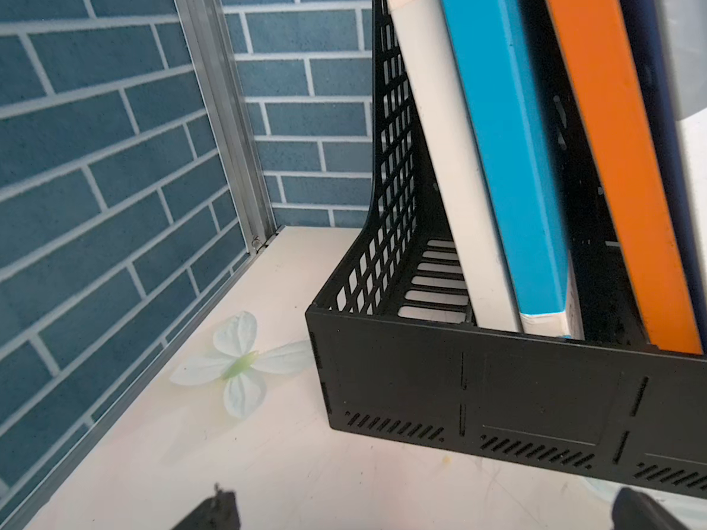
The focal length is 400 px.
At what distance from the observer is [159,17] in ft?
1.383

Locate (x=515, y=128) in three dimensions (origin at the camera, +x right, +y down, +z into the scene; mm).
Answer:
(62, -48, 144)

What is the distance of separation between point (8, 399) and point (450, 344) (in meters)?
0.306

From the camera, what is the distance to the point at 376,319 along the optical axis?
203mm

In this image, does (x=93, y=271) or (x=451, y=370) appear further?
(x=93, y=271)

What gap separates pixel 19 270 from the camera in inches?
12.44

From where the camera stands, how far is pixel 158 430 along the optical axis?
11.42 inches

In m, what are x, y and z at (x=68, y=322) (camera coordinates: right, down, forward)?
(-0.213, 0.042, 0.350)

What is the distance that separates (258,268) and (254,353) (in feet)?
0.413

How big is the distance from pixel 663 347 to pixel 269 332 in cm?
28.6

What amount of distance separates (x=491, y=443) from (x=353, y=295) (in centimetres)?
12.4

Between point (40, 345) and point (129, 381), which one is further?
point (129, 381)

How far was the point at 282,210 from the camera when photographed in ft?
1.832

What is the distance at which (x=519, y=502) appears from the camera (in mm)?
201

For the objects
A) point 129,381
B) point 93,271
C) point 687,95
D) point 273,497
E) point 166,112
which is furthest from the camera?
point 166,112

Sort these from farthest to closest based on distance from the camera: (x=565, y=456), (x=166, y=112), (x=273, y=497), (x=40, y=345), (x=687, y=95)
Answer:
(x=166, y=112), (x=40, y=345), (x=273, y=497), (x=565, y=456), (x=687, y=95)

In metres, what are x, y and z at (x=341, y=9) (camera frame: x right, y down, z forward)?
(-0.008, -0.242, 0.418)

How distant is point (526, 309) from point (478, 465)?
0.333ft

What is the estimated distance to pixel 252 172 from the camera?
20.59 inches

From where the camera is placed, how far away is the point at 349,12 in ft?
1.367

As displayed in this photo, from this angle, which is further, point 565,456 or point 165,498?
point 165,498

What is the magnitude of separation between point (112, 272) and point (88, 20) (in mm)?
186

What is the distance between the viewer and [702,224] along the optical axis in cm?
13.1
